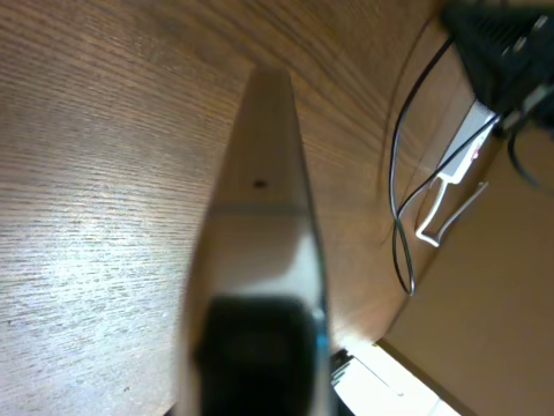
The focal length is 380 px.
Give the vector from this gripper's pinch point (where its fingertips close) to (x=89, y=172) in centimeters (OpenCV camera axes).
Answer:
(-6.9, -4.7, 4.5)

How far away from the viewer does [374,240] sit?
1.485 feet

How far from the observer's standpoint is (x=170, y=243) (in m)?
0.192

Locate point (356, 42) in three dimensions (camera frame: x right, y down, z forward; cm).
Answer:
(4.8, -10.0, 22.7)

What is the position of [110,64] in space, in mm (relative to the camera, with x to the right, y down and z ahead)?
(-58, -49, 128)

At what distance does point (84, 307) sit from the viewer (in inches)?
6.72

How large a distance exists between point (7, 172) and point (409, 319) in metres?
0.923

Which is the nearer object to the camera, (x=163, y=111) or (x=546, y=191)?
(x=163, y=111)

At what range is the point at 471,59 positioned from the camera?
0.281 meters

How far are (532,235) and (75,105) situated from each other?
0.892 m

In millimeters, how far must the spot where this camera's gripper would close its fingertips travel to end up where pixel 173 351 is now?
173

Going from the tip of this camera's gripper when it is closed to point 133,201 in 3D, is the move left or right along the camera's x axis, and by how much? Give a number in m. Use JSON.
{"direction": "left", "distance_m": 0.060}

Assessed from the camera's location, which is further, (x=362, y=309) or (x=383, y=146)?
(x=362, y=309)

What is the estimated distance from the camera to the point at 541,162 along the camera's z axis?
79.0cm

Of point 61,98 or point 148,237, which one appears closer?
point 61,98

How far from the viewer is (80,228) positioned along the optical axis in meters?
0.149

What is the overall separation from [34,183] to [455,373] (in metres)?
0.933

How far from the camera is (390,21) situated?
0.245 m

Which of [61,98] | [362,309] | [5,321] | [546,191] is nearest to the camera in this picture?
[61,98]

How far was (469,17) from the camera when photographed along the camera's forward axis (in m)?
0.278

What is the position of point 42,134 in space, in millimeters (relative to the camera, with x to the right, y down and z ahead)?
(-78, -24, 122)

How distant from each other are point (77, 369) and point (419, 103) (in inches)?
13.18

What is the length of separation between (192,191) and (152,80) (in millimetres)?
60

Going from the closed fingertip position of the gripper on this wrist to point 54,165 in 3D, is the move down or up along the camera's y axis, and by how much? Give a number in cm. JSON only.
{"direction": "up", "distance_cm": 4.9}

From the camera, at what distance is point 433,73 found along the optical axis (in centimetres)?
34.1

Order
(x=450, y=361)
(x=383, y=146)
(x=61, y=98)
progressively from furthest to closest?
(x=450, y=361), (x=383, y=146), (x=61, y=98)

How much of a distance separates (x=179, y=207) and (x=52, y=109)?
76mm
